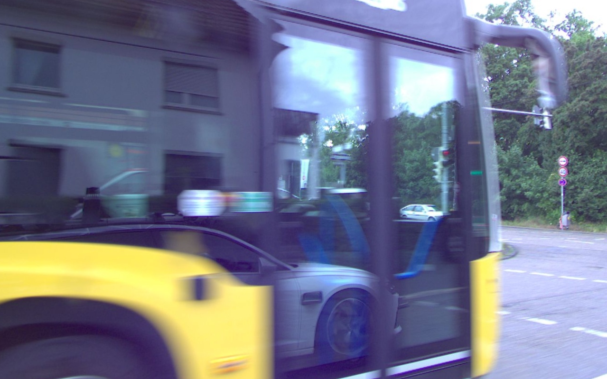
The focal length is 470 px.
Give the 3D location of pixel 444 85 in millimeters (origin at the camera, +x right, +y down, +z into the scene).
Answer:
(906, -640, 2979)

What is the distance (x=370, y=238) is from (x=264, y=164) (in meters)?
2.58

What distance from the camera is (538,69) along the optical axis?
3041 millimetres

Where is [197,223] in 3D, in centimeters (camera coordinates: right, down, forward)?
(-46, 14, 206)

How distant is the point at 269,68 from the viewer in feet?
14.6

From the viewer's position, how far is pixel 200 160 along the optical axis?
7.04 ft

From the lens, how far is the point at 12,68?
180 cm

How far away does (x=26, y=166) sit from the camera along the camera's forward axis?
1.77 meters

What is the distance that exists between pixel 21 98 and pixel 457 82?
250 centimetres

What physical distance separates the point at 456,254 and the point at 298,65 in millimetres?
2473

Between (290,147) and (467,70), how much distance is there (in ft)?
7.62

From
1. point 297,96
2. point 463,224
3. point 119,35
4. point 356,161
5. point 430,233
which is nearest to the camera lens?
point 119,35

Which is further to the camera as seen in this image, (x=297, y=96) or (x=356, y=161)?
(x=297, y=96)

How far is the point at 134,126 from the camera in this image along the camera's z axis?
375 cm

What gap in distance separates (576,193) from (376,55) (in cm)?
3353

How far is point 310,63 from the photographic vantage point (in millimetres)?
4345

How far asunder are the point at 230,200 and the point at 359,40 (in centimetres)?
110

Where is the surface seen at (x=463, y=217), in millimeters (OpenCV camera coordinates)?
(1038, 178, 2985)

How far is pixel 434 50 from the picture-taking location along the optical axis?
9.50 ft

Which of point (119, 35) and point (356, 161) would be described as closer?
point (119, 35)

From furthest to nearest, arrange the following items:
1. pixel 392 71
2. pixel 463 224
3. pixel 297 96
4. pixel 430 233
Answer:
pixel 297 96, pixel 392 71, pixel 463 224, pixel 430 233

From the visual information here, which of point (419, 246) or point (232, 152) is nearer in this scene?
point (232, 152)

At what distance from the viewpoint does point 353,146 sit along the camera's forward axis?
2512 mm
